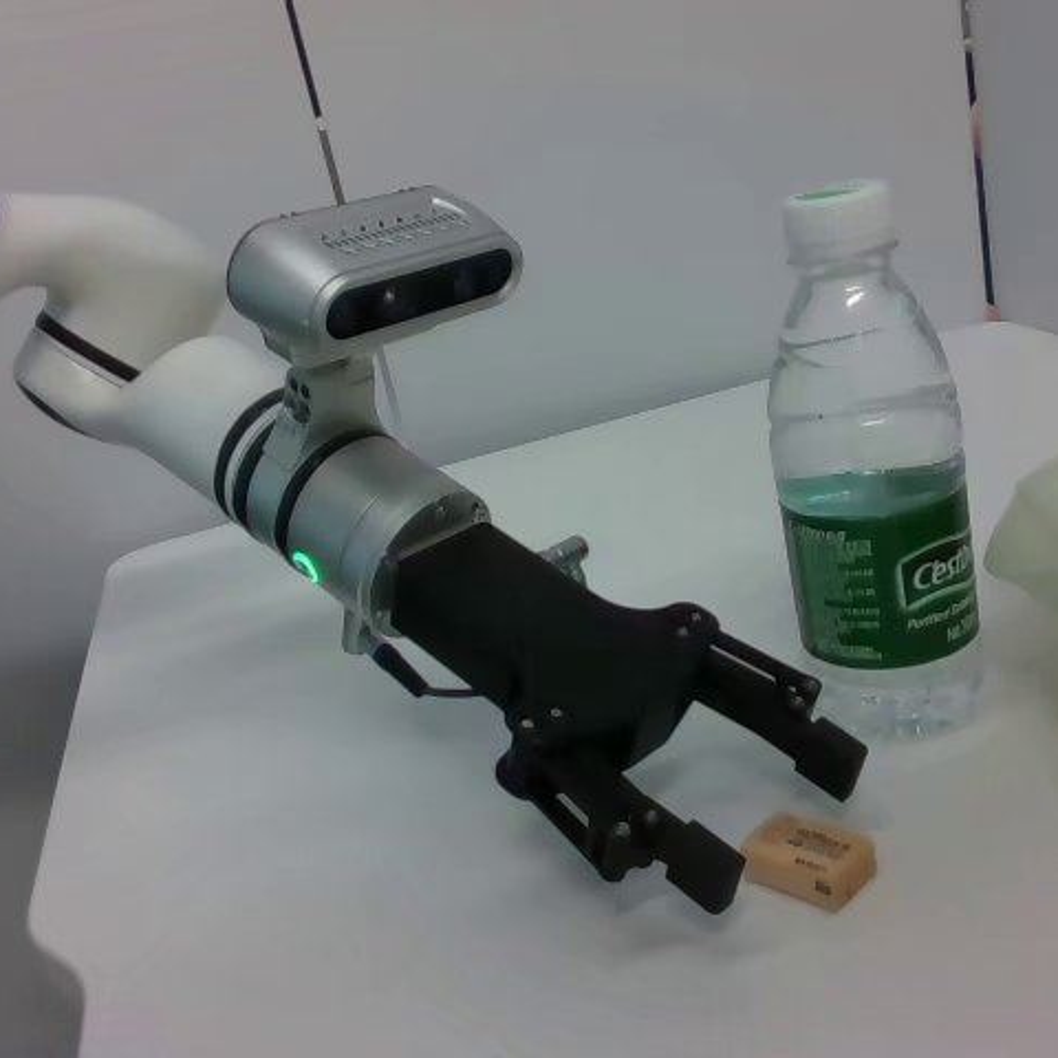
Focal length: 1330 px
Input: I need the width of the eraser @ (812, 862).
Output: ~2.3cm.
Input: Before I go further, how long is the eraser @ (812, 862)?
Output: ~3.6cm.
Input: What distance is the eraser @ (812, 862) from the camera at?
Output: ~37.5cm.
